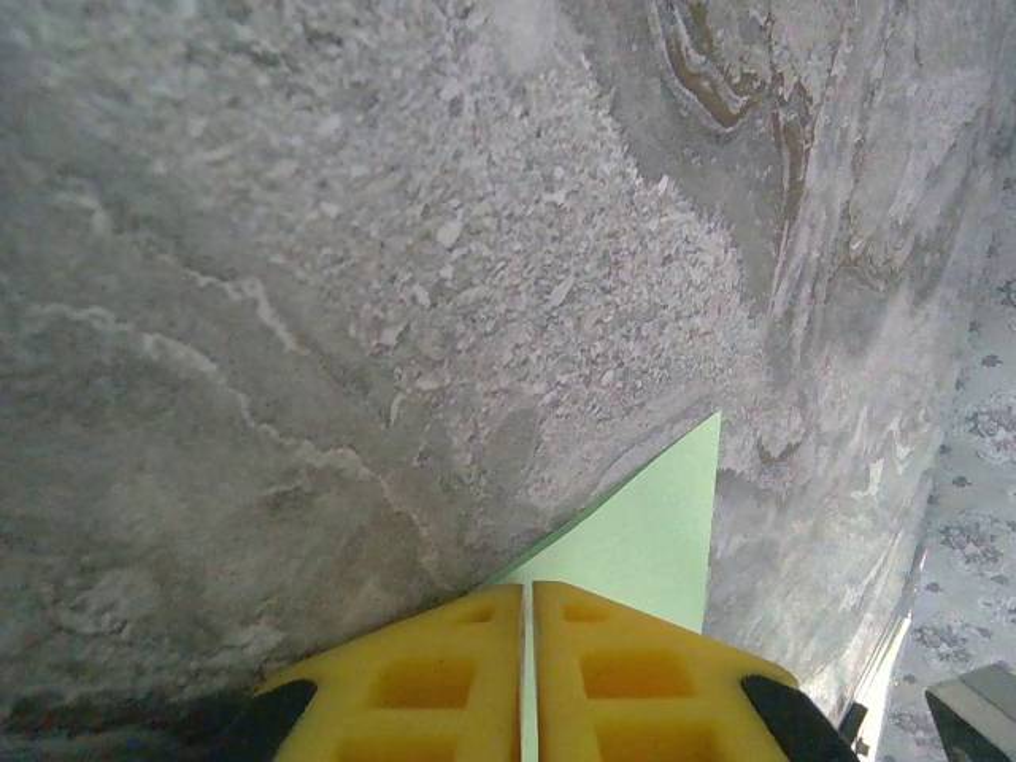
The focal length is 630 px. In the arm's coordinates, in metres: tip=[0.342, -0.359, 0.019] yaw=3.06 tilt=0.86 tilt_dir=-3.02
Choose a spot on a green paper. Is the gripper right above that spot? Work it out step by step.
Green paper: pixel (632, 548)
Spot straight below the gripper: (504, 605)
Error right in the image ≈ 0.035 m
Error up in the image ≈ -0.005 m (measured parallel to the ground, though from here the point appears above the landing spot)
Image right, in the arm's axes = (cos(yaw), sin(yaw)) = (cos(3.06), sin(3.06)) = (-0.997, 0.082)
Image up, in the arm's axes = (-sin(yaw), cos(yaw)) = (-0.082, -0.997)
Move = error right * image right + error up * image up = 0.035 * (-0.997, 0.082) + (-0.005) * (-0.082, -0.997) = (-0.034, 0.008) m
New position = tip + move = (0.342, -0.359) + (-0.034, 0.008) = (0.308, -0.351) m
Length of the move = sqrt((-0.034)^2 + 0.008^2) = 0.035 m
Lined up (within 0.02 m)? 0.035 >= 0.02, so no
